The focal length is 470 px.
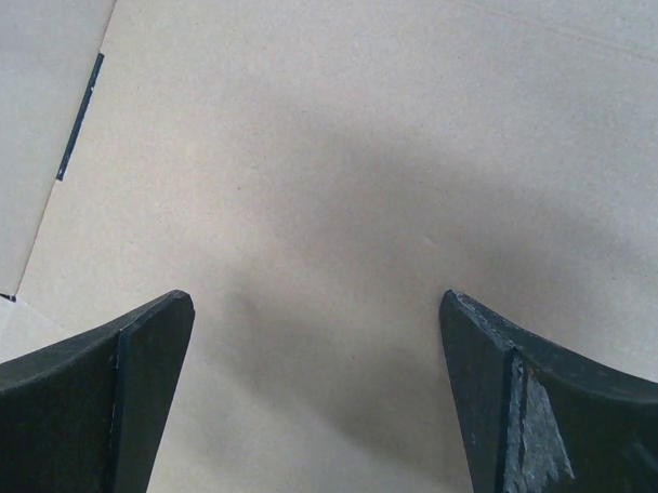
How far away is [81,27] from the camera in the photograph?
20.9 cm

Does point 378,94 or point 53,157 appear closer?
point 378,94

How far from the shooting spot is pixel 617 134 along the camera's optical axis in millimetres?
137

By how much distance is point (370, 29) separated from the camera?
16.4 cm

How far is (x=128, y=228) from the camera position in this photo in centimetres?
19.9

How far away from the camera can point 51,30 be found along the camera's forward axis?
0.681 feet

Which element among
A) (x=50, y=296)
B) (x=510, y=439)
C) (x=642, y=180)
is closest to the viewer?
(x=510, y=439)

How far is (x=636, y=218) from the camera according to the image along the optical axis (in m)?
0.135

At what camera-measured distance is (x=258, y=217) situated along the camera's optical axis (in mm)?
178

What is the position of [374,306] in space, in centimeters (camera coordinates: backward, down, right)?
(-16.2, 2.1, 1.6)

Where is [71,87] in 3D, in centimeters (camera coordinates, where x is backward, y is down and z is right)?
(-21.1, -7.1, -11.5)

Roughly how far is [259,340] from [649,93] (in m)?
0.151

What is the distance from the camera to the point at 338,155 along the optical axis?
0.167 m

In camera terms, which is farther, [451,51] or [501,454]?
[451,51]

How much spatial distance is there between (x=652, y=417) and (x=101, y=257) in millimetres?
204

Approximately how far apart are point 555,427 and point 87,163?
0.676 feet

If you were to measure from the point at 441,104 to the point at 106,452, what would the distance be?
13.5 centimetres

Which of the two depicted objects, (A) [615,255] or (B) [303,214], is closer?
(A) [615,255]

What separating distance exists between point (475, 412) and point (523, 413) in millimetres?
30

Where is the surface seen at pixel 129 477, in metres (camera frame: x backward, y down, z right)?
(-0.106, 0.053, -0.045)

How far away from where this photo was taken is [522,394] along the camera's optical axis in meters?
0.088

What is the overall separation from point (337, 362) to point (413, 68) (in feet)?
0.345

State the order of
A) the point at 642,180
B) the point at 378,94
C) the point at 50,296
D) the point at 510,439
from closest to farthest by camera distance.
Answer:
the point at 510,439
the point at 642,180
the point at 378,94
the point at 50,296
